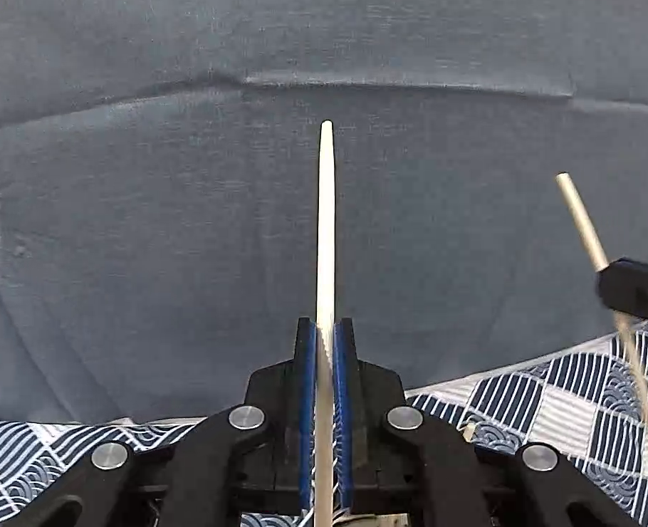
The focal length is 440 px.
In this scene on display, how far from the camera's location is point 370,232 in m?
0.280

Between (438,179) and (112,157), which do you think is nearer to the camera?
(112,157)

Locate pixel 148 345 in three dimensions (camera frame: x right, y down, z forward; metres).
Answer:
(-0.133, 0.064, 0.313)

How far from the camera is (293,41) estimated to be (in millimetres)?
192

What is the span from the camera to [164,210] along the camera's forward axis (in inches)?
9.41

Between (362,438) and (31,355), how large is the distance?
1.109 feet

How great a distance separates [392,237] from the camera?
287mm

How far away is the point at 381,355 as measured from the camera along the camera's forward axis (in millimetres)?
377

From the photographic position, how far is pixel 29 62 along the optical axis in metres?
0.166

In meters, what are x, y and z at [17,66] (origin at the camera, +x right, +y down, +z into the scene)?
(-0.156, -0.096, 0.165)

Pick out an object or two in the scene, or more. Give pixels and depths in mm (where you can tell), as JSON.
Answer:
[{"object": "blue-and-white patterned tablecloth", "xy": [572, 422], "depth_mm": 407}, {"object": "wooden chopstick", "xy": [326, 223]}]

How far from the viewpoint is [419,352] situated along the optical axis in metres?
0.390

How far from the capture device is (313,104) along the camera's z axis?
0.706 feet

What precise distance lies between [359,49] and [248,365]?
0.256 m

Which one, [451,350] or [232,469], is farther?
[451,350]

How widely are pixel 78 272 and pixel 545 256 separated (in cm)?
35.9

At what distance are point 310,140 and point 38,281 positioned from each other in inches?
8.13

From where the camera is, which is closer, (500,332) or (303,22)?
(303,22)
